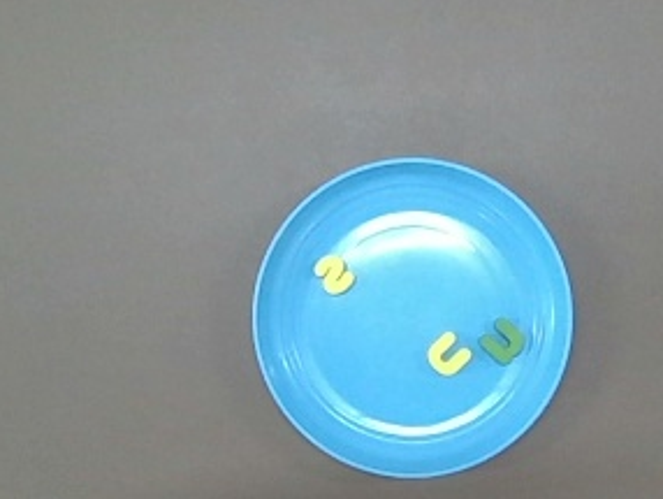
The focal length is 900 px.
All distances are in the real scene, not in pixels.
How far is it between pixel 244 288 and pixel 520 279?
0.18 m

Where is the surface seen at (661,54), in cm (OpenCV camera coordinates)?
(20.9, -12.2, 56.9)

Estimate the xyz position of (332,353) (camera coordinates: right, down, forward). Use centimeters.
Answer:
(0.1, 6.7, 57.1)

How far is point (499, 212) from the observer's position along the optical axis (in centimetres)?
55.6

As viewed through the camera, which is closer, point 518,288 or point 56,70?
point 518,288

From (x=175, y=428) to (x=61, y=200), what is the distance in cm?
16.4

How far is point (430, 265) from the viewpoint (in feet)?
1.87

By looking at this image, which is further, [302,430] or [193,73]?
[193,73]

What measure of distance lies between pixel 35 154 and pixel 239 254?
0.15 meters

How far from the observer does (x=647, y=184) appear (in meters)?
0.57

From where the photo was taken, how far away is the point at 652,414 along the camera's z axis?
562mm

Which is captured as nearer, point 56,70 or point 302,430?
point 302,430

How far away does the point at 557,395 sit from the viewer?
0.57 meters

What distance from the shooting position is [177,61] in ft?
1.94

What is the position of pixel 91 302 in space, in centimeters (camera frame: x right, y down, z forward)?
(-15.5, 3.6, 59.3)

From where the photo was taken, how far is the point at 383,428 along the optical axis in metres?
0.56

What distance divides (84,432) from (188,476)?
74mm

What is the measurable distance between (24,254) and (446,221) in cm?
27.3

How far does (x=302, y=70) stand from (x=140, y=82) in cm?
10.4

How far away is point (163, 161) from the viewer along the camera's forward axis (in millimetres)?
592

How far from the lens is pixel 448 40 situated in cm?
58.0
